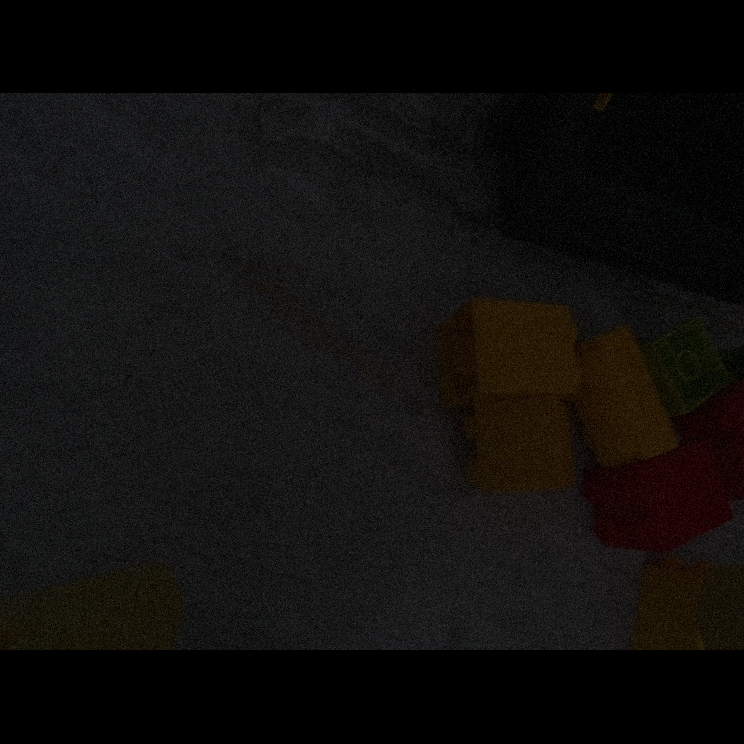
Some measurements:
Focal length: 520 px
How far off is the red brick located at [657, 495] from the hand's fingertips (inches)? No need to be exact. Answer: 5 inches
